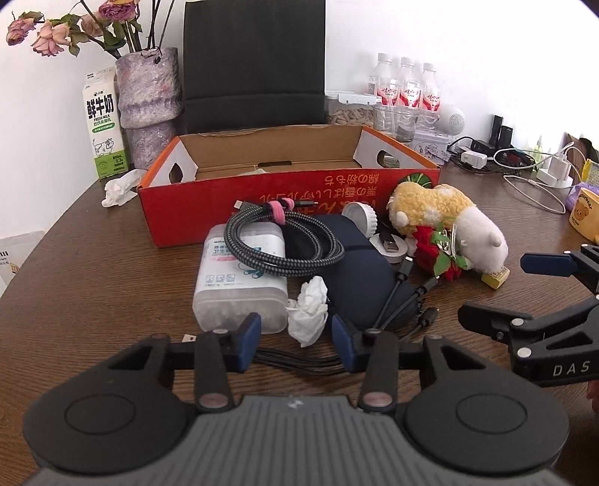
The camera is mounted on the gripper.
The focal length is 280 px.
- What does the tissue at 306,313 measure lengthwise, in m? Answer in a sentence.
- I make the tissue at 306,313 about 0.040m.
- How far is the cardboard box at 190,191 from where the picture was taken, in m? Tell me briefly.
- Looks like 0.242m.
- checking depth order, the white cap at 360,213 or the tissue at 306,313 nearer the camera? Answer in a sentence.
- The tissue is in front.
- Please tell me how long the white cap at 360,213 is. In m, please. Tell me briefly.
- About 0.038m, I think.
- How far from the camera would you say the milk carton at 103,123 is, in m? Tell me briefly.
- Looks like 0.419m.
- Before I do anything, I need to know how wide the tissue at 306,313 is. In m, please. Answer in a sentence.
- I'd estimate 0.024m.
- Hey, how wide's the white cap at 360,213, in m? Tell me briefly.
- Probably around 0.023m.
